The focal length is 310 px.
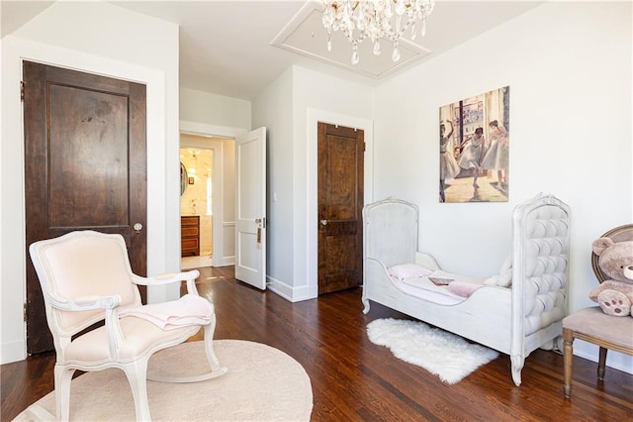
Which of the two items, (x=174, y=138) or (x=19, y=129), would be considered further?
(x=174, y=138)

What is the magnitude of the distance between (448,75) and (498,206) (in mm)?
1431

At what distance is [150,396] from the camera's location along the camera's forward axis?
68.3 inches

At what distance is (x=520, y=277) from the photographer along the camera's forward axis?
1.81m

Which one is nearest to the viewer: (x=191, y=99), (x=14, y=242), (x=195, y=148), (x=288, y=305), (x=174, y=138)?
(x=14, y=242)

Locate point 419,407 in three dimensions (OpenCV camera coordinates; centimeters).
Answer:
(56, 107, 166)

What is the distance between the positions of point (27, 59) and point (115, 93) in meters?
0.53

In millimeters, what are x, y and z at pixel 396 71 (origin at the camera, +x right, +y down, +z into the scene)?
(944, -1648, 3619)

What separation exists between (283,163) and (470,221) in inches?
84.9

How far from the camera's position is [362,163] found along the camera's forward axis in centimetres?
403

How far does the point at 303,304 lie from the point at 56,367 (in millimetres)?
2246

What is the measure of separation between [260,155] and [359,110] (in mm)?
1413

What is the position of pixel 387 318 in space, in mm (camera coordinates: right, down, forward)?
(677, 1028, 2924)

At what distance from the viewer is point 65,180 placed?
2.29m

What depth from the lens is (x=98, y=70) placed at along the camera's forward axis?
2.37m

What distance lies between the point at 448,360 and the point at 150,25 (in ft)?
11.6

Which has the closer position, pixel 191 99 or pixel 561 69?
pixel 561 69

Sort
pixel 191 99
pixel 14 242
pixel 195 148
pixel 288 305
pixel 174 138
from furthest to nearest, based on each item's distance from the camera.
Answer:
pixel 195 148 → pixel 191 99 → pixel 288 305 → pixel 174 138 → pixel 14 242

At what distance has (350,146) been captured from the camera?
3.92 m

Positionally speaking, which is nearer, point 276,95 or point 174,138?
point 174,138

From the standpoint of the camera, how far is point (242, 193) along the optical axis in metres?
4.35

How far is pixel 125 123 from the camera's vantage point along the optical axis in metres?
2.47

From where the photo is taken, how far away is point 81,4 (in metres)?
2.32
